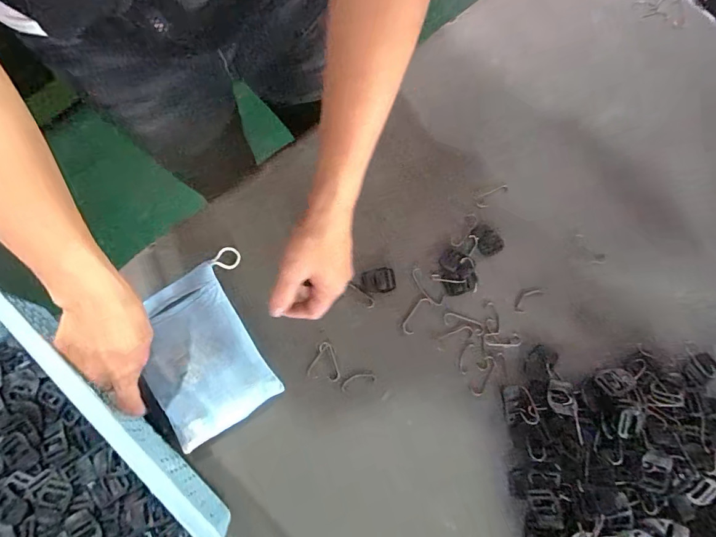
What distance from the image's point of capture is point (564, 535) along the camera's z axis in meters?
0.399

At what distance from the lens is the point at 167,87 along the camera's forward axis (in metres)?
0.417

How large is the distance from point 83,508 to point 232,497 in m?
0.147

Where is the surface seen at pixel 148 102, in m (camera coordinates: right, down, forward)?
(-0.221, -0.175, 0.427)

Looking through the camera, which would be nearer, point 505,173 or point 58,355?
point 58,355

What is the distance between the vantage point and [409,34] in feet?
0.937

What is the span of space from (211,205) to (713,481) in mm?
613

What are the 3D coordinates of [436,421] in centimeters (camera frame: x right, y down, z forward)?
(8.4, 16.5, 43.6)

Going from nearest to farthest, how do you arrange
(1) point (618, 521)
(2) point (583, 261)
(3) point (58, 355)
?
(3) point (58, 355) → (1) point (618, 521) → (2) point (583, 261)

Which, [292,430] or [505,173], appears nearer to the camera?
[292,430]

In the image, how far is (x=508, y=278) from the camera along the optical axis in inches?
18.43

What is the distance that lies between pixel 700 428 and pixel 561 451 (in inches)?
6.23

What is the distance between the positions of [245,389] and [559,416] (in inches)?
12.90

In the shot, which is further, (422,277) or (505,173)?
(505,173)

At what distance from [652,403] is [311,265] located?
1.291 ft

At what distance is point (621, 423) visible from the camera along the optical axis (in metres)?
0.419

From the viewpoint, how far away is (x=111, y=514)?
409 millimetres

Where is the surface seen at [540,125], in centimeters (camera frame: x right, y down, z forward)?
(23.3, -18.2, 51.6)

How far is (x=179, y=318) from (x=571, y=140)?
0.511 m

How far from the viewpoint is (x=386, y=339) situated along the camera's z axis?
45.4cm

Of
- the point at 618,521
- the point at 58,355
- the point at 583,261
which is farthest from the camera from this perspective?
the point at 583,261

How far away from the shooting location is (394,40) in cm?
28.2

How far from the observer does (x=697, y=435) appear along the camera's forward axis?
16.76 inches
